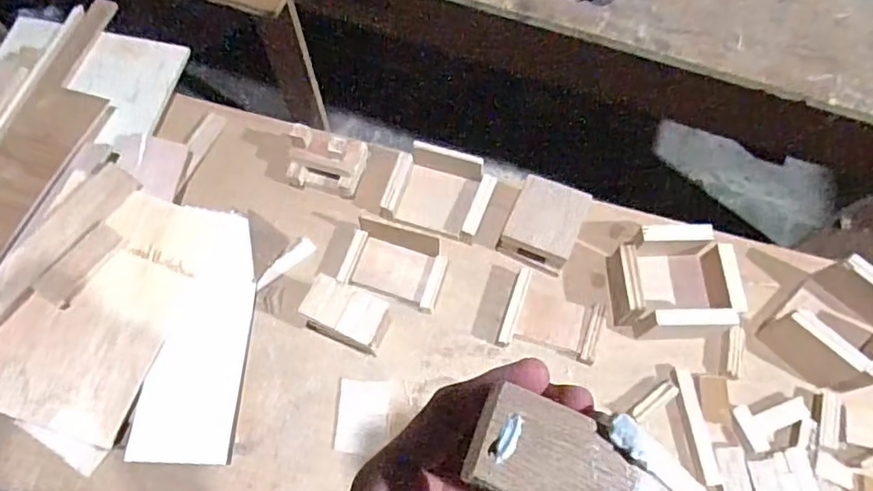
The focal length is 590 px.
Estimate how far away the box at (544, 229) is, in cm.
71.7
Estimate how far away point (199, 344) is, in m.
0.678
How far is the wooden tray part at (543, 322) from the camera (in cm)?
70.2
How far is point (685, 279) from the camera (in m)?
0.665
